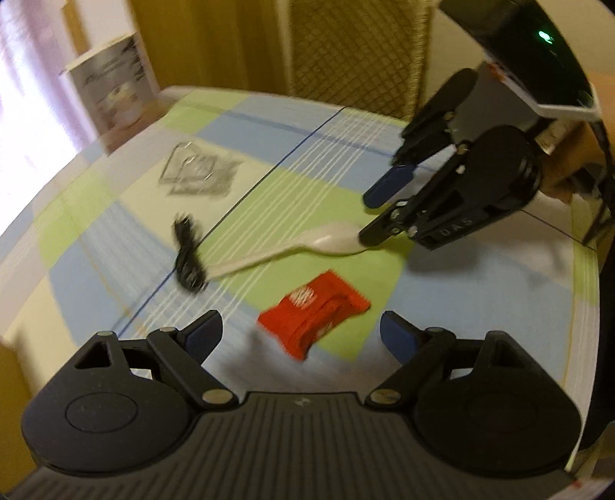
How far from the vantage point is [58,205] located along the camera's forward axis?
0.340m

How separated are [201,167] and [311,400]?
0.327 meters

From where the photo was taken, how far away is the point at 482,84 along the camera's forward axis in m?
0.120

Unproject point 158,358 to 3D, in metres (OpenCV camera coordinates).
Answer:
(-0.045, 0.036, 0.077)

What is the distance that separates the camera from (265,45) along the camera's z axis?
2.567 ft

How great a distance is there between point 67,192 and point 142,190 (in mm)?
202

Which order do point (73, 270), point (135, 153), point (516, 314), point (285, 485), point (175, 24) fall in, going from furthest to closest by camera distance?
point (175, 24) > point (135, 153) > point (73, 270) > point (516, 314) > point (285, 485)

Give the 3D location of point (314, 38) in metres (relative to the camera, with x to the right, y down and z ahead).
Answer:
(0.033, -0.608, 0.693)

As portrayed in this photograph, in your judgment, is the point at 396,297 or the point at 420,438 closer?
the point at 420,438

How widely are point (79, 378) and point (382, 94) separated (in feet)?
2.830

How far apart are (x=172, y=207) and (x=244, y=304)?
153 mm

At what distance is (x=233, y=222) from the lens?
26.8cm

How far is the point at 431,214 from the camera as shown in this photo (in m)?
0.145

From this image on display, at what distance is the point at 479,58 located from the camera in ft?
1.743

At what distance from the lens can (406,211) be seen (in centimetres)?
16.1

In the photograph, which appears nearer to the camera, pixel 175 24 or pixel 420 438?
pixel 420 438

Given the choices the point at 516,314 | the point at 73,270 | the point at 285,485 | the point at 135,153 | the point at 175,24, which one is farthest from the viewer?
the point at 175,24

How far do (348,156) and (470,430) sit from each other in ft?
0.992

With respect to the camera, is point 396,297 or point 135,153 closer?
point 396,297

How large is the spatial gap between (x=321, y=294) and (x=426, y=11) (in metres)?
0.724

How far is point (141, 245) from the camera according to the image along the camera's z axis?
10.38 inches

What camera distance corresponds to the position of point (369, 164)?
0.980 feet

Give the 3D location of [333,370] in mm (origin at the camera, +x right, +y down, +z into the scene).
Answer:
(20, 84, 176)
